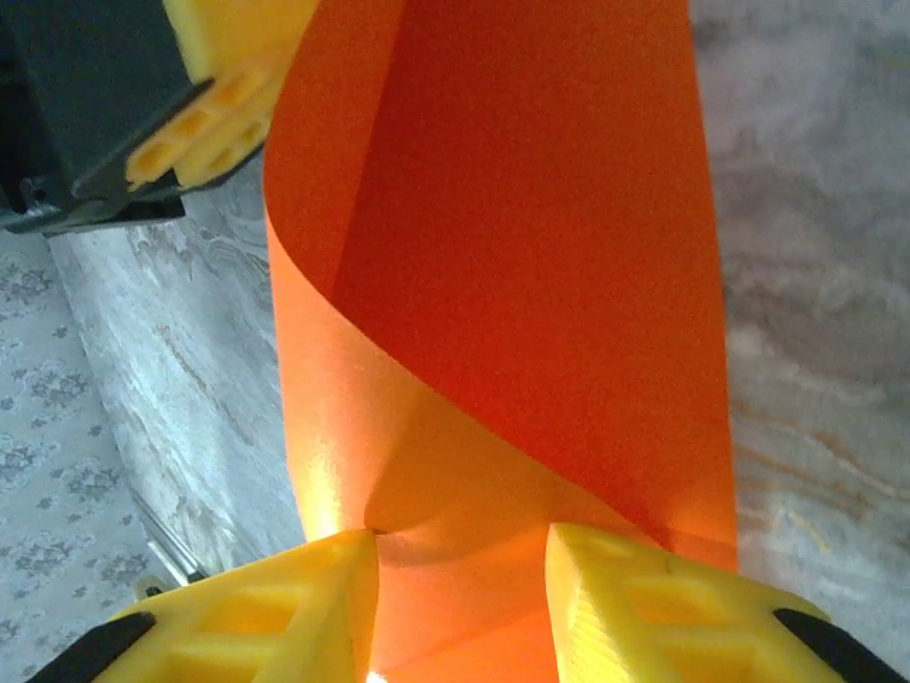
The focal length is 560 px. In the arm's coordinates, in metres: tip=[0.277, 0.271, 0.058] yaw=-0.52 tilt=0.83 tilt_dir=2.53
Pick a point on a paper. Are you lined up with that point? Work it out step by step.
Paper: at (528, 256)
Where the gripper would land if lowered vertically: (473, 545)
Error right in the picture ~ -0.015 m, after correcting for the viewing angle (in raw pixels, the point is right of the landing spot)
Error up in the picture ~ 0.042 m
Picture right, in the arm's axes = (cos(yaw), sin(yaw)) = (cos(-0.52), sin(-0.52)) = (0.868, -0.497)
Picture up, in the arm's axes = (-sin(yaw), cos(yaw)) = (0.497, 0.868)
Move = error right * picture right + error up * picture up = -0.015 * (0.868, -0.497) + 0.042 * (0.497, 0.868) = (0.008, 0.044) m
New position = tip + move = (0.277, 0.271) + (0.008, 0.044) = (0.285, 0.315) m
Length of the move = sqrt(0.008**2 + 0.044**2) = 0.045 m
Lined up (within 0.02 m)? 0.045 >= 0.02, so no
